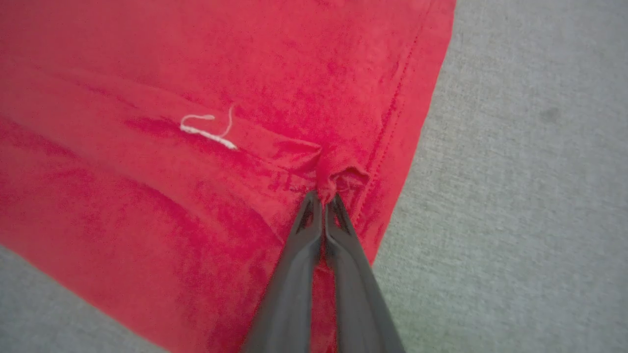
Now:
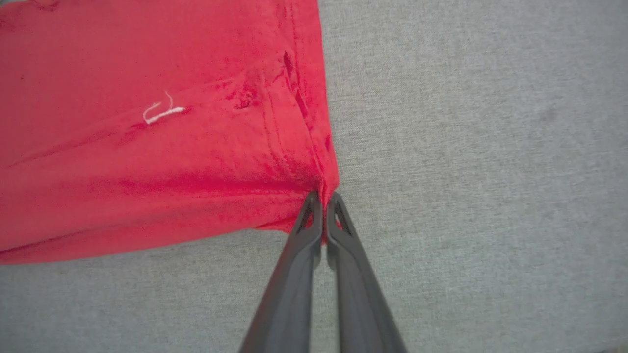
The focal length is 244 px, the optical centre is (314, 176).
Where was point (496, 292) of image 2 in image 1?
out of view
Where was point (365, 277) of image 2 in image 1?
on the gripper
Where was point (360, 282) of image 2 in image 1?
on the gripper
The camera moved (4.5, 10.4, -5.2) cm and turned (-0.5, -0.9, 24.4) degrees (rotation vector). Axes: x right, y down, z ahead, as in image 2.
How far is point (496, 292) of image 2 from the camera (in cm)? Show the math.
Same point in image 1: out of view, so can't triangulate
Depth ≈ 12.6 cm
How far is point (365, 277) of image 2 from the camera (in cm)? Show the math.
Same point in image 1: it moves with the camera, so can't triangulate
Depth ≈ 6.4 cm
